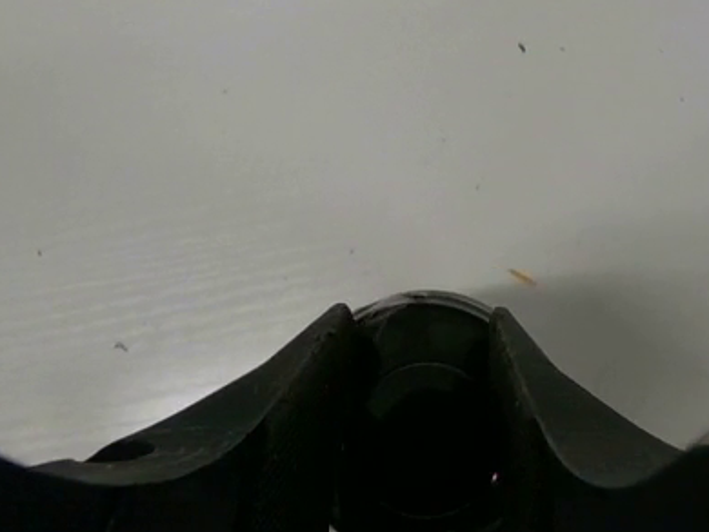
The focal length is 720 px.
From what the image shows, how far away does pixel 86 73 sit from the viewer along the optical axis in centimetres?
28.5

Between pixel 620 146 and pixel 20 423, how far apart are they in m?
0.24

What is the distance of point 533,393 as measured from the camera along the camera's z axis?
0.10 metres

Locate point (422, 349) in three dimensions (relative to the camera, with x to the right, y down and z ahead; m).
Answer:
(0.013, 0.016, 0.138)

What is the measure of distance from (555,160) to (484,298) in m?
0.06

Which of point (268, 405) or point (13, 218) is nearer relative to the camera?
point (268, 405)

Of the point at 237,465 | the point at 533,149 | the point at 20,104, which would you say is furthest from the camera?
the point at 20,104

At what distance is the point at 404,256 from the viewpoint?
0.26 metres

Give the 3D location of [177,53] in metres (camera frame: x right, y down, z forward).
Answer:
(-0.068, -0.082, 0.282)

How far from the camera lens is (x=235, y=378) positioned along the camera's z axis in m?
0.26

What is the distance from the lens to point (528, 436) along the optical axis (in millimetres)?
82

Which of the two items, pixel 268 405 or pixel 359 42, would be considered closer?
pixel 268 405

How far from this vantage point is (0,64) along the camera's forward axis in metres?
0.29

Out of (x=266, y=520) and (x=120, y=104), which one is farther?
(x=120, y=104)

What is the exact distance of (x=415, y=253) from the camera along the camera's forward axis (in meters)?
0.26

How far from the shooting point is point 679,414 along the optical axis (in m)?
0.24

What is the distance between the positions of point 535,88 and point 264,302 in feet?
0.43

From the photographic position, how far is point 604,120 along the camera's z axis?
0.26 meters

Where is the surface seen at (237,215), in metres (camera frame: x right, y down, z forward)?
(-0.042, -0.019, 0.271)

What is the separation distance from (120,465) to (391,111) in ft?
0.71

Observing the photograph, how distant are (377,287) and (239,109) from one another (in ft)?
0.28

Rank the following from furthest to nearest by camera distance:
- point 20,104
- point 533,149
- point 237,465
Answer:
point 20,104 > point 533,149 > point 237,465

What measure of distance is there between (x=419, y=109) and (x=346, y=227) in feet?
0.17
